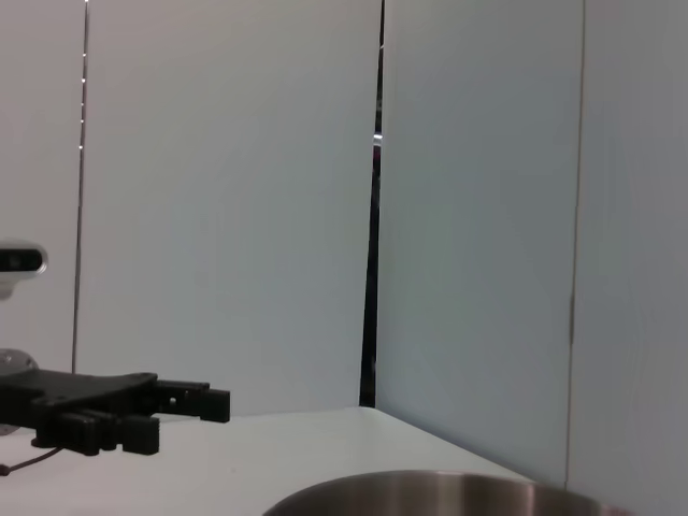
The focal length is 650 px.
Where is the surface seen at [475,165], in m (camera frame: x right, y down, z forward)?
(0.149, -0.113, 0.781)

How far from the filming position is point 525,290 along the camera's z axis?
2.313 ft

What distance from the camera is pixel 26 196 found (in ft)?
2.465

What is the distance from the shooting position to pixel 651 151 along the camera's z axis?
56.6 cm

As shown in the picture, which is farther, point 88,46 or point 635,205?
point 88,46

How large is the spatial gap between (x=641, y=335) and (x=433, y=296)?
0.320 metres

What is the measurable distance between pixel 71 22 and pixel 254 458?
1.779 feet

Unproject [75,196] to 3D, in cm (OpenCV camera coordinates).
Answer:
(-32.5, -7.5, 77.6)

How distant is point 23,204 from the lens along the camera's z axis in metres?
0.751

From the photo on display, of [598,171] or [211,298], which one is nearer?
[598,171]

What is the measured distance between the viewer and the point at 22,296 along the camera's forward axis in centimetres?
75.8

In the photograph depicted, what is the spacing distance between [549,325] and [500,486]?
286 mm

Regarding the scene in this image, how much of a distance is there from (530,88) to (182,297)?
0.493m

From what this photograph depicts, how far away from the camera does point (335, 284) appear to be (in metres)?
0.951

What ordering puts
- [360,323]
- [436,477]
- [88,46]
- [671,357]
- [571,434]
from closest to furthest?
[436,477], [671,357], [571,434], [88,46], [360,323]

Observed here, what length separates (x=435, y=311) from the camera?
2.807ft

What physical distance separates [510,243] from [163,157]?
17.18 inches

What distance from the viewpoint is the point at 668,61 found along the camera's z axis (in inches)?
21.88

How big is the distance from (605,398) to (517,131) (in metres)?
0.294

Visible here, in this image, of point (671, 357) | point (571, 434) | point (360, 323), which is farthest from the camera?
point (360, 323)

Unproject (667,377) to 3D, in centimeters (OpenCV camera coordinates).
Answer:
(26.6, 10.0, 55.4)

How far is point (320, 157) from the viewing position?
923 millimetres

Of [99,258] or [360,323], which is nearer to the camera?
[99,258]
